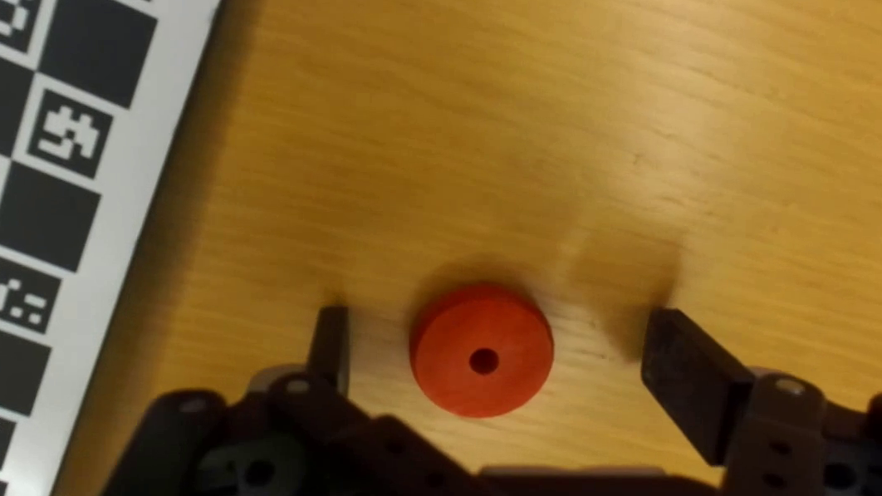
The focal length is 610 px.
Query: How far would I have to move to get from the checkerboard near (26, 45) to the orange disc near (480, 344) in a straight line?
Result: 124 mm
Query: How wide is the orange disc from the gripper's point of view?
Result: 37 mm
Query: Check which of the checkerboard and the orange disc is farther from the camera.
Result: the orange disc
